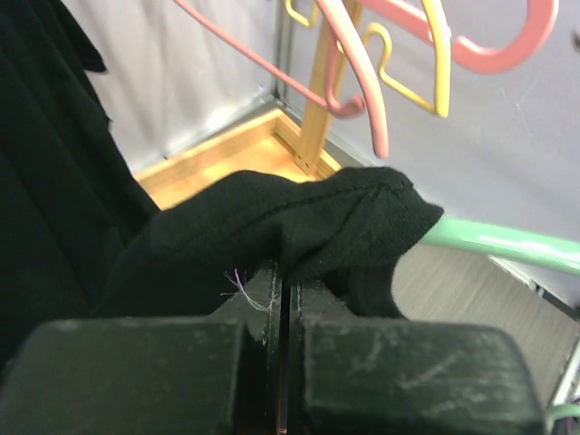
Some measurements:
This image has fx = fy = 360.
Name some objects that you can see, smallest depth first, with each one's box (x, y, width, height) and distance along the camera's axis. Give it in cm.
pink plastic hanger: [173, 0, 216, 158]; 17.0 cm
yellow plastic hanger: [285, 0, 166, 118]; 20.5 cm
pink plastic hanger: [358, 0, 201, 73]; 22.4 cm
wooden clothes rack: [136, 0, 226, 208]; 70.3 cm

